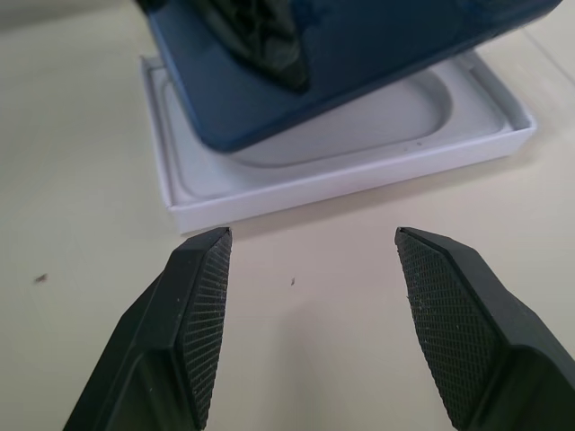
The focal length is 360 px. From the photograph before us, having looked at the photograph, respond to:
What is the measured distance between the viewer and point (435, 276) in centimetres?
7.9

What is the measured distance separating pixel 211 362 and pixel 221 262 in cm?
2.3

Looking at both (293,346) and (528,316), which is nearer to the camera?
(528,316)

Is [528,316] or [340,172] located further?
[340,172]

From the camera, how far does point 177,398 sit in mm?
62

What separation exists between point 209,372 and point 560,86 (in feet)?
0.94

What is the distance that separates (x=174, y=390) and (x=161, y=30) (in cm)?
14.6

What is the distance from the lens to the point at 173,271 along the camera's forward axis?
71mm

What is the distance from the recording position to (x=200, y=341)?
68 millimetres

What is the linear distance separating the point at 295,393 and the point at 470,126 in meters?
0.17

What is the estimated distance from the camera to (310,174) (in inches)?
6.99

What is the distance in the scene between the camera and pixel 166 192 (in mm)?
173

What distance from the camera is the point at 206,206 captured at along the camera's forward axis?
16.6 cm

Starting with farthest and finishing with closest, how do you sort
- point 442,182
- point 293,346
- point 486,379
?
point 442,182 → point 293,346 → point 486,379

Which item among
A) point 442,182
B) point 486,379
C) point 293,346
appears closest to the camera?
point 486,379

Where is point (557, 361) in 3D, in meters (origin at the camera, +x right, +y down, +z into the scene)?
(0.043, 0.023, 0.055)

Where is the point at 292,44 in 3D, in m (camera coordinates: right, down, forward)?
(0.004, -0.064, 0.133)

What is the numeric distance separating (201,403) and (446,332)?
5.1 centimetres

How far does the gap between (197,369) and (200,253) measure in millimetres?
23

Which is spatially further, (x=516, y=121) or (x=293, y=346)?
(x=516, y=121)

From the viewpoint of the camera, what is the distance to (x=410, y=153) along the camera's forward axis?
183 millimetres

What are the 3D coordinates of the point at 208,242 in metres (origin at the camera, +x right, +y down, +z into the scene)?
(-0.017, 0.006, 0.081)

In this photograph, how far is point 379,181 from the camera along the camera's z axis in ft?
0.62
